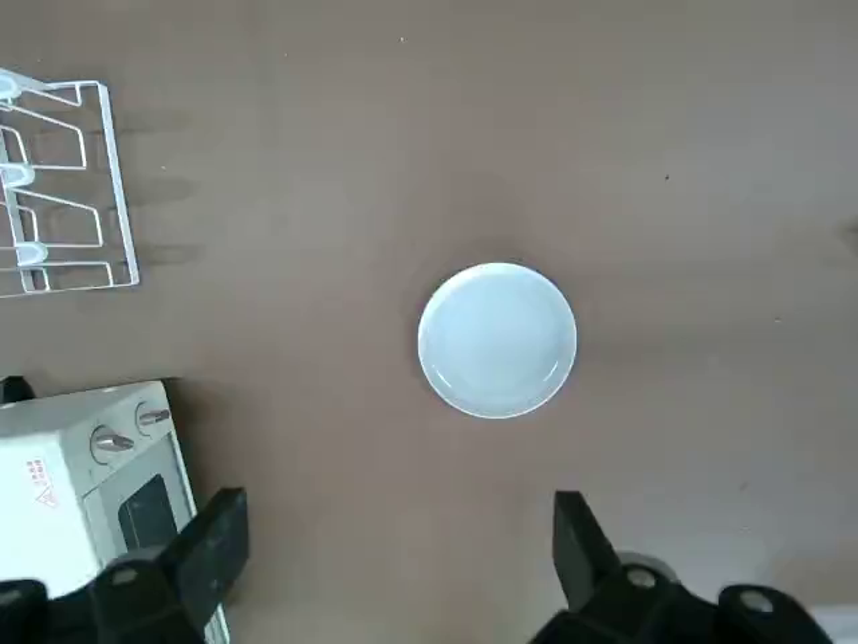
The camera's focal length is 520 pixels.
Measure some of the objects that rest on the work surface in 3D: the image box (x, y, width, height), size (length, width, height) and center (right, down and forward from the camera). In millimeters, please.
white plate: [418, 263, 158, 156]; [180, 180, 18]; [80, 21, 616] mm

